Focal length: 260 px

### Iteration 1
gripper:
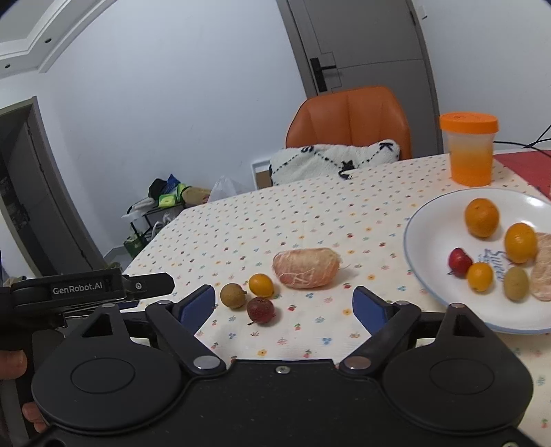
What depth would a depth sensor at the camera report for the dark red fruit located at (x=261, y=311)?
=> About 0.218 m from the camera.
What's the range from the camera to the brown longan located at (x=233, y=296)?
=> 0.245 m from the camera.
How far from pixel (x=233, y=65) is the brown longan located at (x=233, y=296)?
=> Roughly 1.663 m in a straight line.
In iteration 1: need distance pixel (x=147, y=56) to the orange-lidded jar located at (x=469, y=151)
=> Straight line: 2.060 m.

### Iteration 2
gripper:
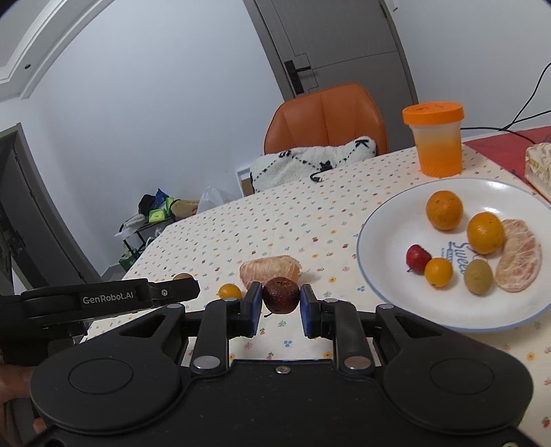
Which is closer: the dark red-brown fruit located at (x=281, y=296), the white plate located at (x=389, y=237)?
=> The dark red-brown fruit, by the look of it.
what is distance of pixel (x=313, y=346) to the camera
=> Approximately 0.191 m.
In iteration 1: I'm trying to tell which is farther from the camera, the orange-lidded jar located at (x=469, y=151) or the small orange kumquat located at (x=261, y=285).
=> The orange-lidded jar sits farther back.
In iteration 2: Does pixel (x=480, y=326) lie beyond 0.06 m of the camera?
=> Yes

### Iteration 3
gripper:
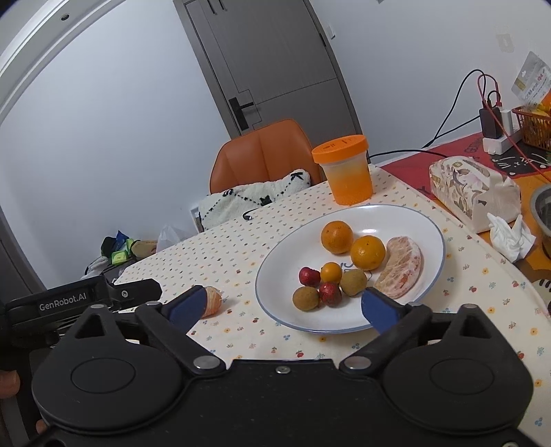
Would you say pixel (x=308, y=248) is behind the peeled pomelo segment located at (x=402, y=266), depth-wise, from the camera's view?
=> Yes
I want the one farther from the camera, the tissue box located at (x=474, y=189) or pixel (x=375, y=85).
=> Pixel (x=375, y=85), it's more distant.
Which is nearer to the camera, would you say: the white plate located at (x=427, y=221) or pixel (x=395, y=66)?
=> It looks like the white plate located at (x=427, y=221) is nearer.
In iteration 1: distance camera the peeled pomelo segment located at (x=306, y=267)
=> About 0.244 m.
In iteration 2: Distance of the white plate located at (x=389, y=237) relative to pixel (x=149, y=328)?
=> Straight line: 0.226 m.
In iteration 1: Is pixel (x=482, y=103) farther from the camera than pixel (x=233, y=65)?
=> No
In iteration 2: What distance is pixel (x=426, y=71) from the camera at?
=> 1.114 m, roughly.
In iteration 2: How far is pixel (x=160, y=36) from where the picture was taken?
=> 1.285 m or so.
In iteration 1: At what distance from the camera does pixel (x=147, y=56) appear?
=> It's roughly 1.411 m from the lens.
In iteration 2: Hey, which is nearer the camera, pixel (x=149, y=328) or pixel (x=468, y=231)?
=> Pixel (x=149, y=328) is nearer the lens.
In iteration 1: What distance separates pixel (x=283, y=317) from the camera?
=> Its depth is about 0.224 m.
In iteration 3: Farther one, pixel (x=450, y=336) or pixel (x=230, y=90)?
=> That's pixel (x=230, y=90).
